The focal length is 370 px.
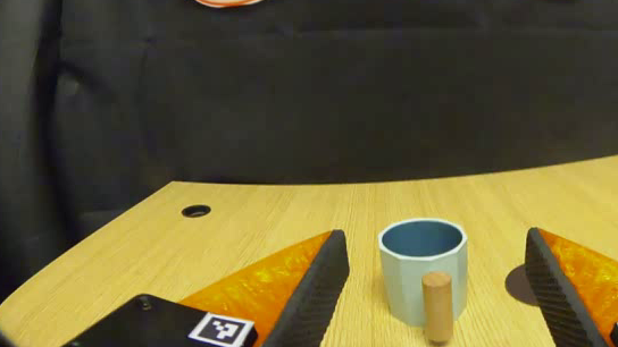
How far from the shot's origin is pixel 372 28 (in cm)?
58.2

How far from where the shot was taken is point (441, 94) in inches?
23.78

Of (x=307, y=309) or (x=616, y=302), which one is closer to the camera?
(x=616, y=302)

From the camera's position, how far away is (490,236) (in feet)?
1.338

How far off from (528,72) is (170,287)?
684mm

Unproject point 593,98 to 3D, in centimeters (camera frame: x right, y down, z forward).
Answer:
(53.8, -14.5, 52.5)

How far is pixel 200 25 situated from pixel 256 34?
132 millimetres

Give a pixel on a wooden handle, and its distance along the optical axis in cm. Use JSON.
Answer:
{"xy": [437, 307], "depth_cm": 24.2}

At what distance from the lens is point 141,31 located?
2.323ft

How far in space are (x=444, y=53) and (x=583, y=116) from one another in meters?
0.320

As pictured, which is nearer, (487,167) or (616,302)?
(616,302)

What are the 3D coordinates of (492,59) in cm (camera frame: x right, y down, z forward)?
(32.0, -22.6, 55.0)

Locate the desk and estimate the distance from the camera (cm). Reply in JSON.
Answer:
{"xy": [598, 210], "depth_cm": 38.0}

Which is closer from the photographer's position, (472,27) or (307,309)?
(307,309)

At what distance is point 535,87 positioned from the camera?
551 millimetres

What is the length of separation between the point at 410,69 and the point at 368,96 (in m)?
0.096

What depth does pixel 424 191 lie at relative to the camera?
60.8cm

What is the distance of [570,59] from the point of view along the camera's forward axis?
506 mm

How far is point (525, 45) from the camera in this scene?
0.521 metres
